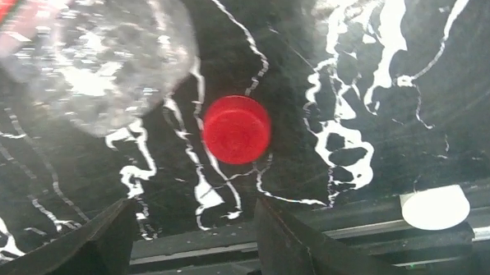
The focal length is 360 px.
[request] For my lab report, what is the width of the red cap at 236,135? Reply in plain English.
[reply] Roughly 1.2 in.
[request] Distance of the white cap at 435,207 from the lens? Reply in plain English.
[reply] Around 7.3 in.
